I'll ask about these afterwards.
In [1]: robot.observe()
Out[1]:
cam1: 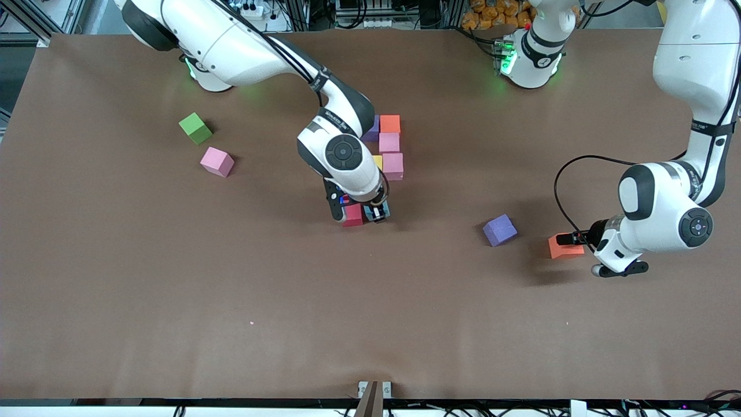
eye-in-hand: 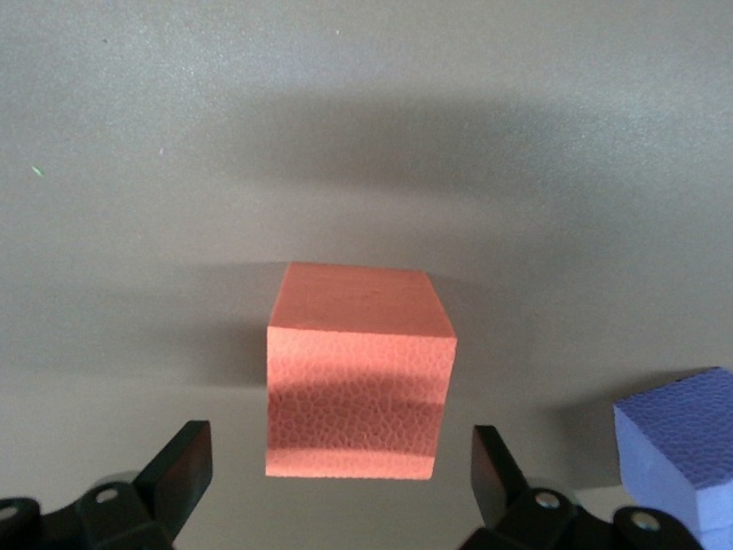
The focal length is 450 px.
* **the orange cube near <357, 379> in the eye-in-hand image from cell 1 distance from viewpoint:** 14 centimetres
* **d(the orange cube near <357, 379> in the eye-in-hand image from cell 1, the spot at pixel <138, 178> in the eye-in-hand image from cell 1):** 12 centimetres
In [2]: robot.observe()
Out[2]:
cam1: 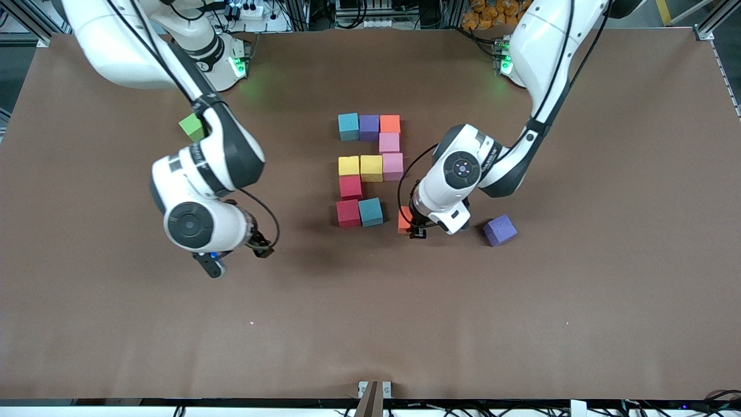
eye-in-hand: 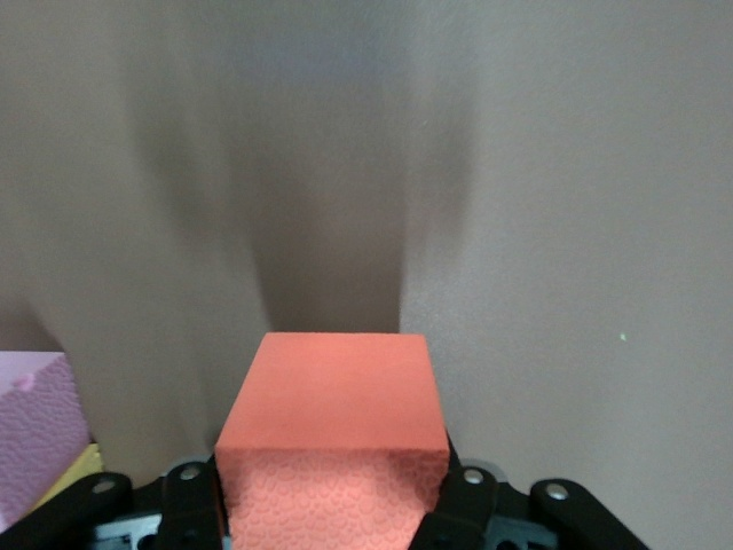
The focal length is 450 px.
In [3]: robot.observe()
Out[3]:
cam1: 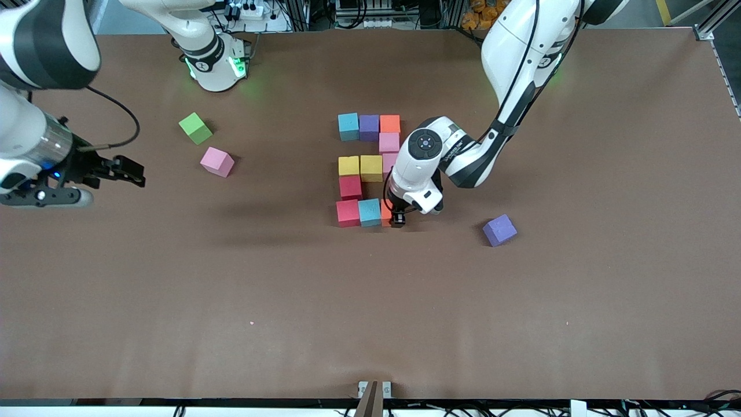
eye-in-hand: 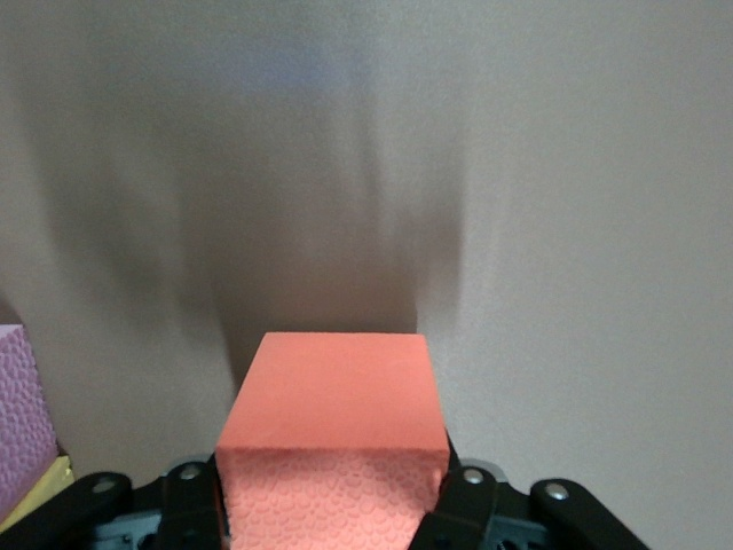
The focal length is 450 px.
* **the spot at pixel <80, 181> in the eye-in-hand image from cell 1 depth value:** 17 centimetres
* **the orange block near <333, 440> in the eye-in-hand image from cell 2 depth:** 12 centimetres
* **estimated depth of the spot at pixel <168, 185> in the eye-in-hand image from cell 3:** 15 centimetres
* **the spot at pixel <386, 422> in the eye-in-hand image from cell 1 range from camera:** 15 centimetres
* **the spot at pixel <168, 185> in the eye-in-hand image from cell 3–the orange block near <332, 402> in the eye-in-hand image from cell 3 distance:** 9 centimetres
